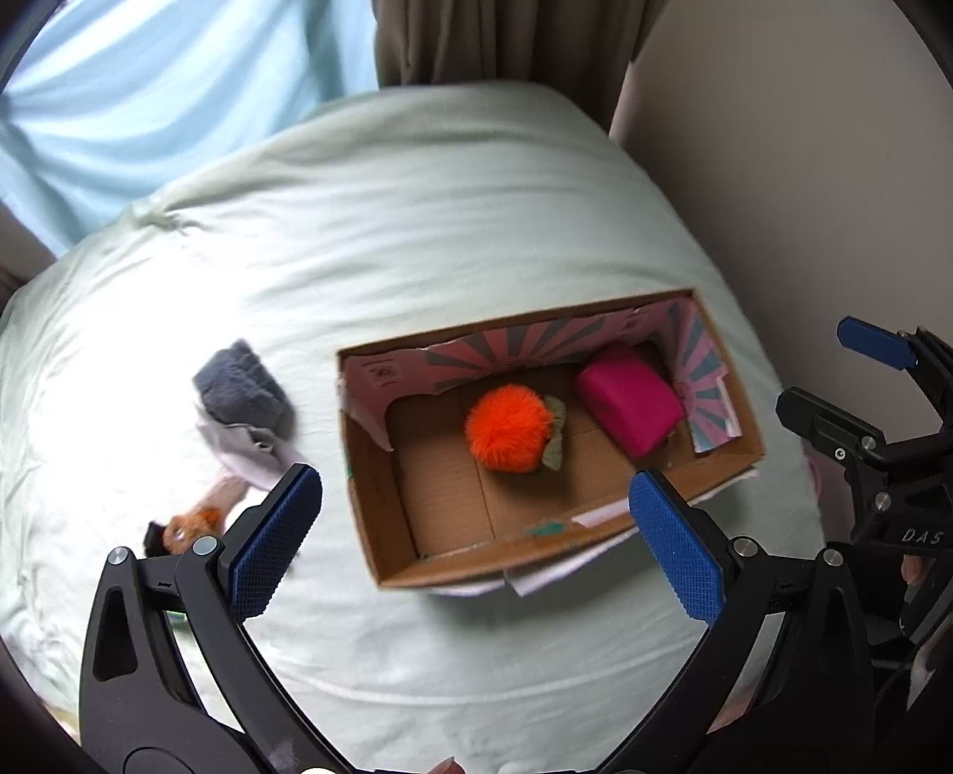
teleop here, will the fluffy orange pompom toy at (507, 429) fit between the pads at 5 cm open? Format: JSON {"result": false}
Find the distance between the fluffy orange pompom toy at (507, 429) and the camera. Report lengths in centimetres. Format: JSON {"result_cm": 25}
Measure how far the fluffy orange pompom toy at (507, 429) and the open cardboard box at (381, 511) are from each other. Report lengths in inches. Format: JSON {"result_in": 4}
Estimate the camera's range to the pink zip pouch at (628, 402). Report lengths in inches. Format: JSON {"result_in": 11}
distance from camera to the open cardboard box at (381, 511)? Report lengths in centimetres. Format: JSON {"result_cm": 22}
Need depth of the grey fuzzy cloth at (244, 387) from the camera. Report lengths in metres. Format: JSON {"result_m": 0.25}
